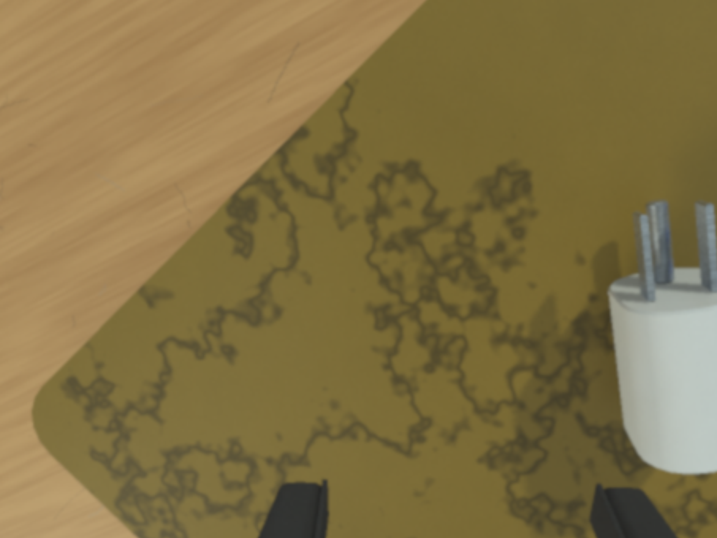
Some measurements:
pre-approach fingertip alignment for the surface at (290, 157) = Left: 0.035m, then up: 0.023m
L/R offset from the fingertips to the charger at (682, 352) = Right: 0.050m
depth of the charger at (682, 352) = 0.129m
